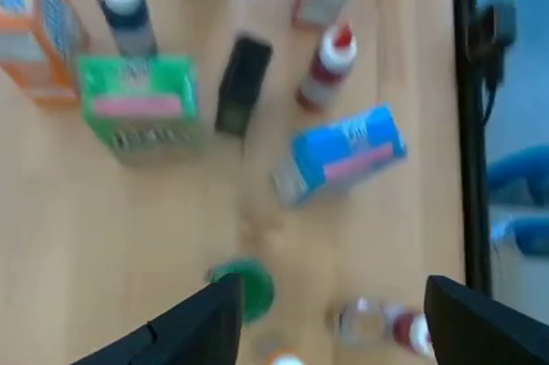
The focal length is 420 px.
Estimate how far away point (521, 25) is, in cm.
151.5
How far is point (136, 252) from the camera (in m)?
0.37
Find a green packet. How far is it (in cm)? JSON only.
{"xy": [140, 102], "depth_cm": 26.2}
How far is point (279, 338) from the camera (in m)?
0.38
